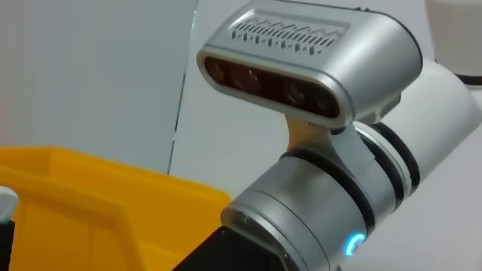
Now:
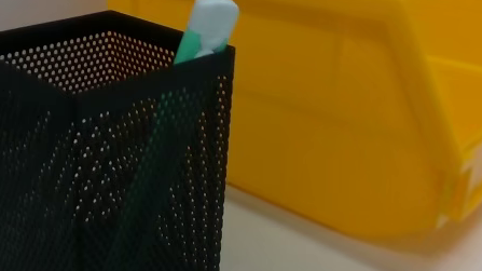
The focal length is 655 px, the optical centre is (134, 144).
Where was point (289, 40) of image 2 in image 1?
[63, 227]
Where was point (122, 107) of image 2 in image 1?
out of view
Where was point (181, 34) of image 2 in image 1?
out of view
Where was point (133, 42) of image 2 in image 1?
out of view
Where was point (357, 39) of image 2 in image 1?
[102, 229]
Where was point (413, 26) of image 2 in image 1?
[133, 223]
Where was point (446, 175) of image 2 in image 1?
out of view
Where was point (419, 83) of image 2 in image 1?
[136, 260]
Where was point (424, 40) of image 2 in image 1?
[168, 241]
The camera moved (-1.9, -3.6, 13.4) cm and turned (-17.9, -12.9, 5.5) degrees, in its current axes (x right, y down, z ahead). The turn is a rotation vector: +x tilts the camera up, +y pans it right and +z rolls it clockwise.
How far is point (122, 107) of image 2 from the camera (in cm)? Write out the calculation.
Same point in image 1: out of view, so can't triangulate
Estimated depth ≈ 20.2 cm
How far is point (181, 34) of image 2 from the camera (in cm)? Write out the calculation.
Same point in image 1: out of view, so can't triangulate
Estimated depth ≈ 24.7 cm
